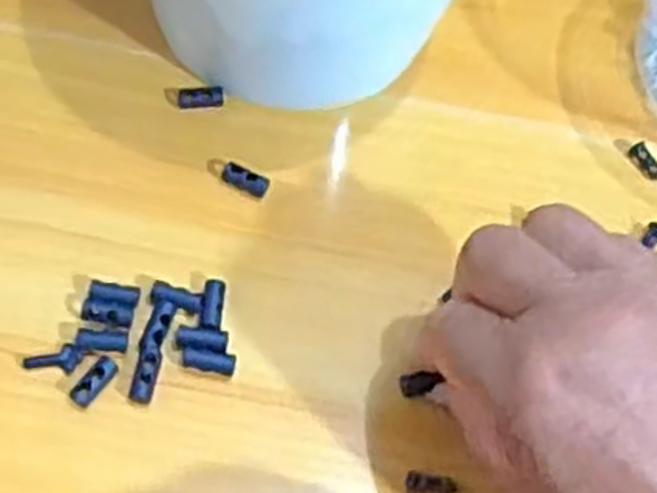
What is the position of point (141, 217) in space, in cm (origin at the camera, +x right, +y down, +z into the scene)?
(-7.1, -1.1, 36.7)

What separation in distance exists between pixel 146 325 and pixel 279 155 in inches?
3.57

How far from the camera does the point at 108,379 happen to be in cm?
33.6

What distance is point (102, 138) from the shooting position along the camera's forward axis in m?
0.38

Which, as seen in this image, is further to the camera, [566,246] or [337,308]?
[337,308]

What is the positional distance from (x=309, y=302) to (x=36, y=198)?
0.11 metres

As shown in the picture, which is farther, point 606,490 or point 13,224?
point 13,224

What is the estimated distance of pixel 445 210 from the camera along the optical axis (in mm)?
391

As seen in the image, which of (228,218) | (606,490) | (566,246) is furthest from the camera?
(228,218)

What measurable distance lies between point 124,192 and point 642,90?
223 millimetres

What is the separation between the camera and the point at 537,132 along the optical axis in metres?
0.42

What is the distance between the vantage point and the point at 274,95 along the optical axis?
1.302 ft

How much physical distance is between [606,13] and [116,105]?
0.22 meters

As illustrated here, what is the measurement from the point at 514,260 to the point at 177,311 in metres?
0.12

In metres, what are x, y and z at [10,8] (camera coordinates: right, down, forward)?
(-0.137, -0.102, 0.406)

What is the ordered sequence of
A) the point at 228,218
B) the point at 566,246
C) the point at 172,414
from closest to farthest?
the point at 566,246, the point at 172,414, the point at 228,218

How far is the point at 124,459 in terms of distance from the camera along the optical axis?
0.32m

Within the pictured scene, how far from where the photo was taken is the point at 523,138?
415mm

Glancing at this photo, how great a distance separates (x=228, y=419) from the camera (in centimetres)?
33.4

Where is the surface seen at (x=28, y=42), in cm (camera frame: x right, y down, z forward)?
(-12.6, -8.6, 39.8)

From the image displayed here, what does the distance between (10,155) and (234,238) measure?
0.306 feet

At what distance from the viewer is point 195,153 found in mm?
385

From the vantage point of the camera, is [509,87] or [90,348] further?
[509,87]
